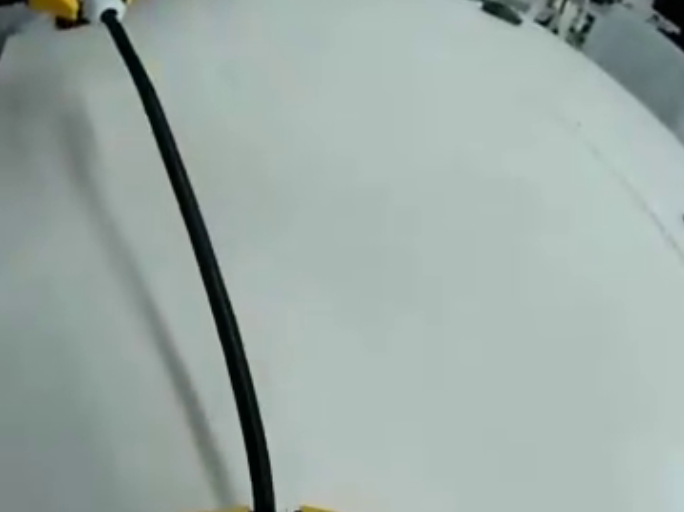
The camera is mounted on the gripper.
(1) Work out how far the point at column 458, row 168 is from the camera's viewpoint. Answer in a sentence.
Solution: The point at column 458, row 168 sits about 28.4cm away.
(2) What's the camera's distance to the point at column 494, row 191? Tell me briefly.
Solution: Somewhere near 27.8cm.
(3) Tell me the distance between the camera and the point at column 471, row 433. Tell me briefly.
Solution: About 16.1cm from the camera.
